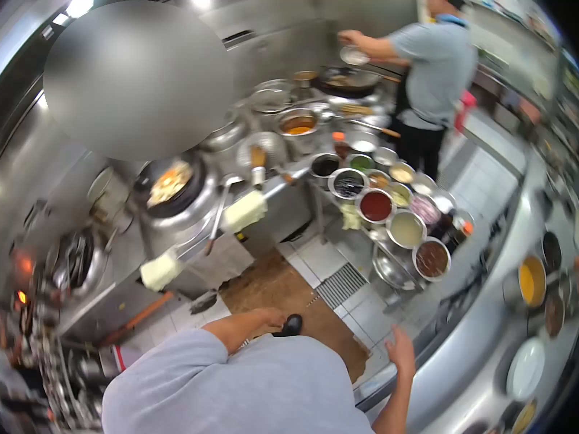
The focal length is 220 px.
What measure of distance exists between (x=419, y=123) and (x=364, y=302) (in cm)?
119.4

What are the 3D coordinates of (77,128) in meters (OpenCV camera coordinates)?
(-1.655, -0.716, 1.030)

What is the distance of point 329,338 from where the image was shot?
132.6 cm

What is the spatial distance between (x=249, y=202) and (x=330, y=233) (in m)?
0.792

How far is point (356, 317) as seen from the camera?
1.408 metres

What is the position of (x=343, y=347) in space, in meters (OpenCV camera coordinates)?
(0.377, 0.869, 1.275)

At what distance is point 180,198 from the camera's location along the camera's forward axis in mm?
1063

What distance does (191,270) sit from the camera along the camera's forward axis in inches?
39.63

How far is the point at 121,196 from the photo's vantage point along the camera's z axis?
1258 millimetres

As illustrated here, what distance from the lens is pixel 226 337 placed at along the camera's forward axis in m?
0.386

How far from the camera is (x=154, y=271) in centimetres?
92.5

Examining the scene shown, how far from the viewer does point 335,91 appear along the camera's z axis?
145.3 centimetres

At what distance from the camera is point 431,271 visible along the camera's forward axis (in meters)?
0.661

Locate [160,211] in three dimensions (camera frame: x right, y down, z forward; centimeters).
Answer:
(-68.8, -2.8, 104.4)

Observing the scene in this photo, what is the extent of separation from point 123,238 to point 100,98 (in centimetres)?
121.2

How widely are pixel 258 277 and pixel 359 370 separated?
41.90 inches

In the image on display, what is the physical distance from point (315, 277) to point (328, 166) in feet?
2.851

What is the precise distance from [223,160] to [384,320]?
1.510m
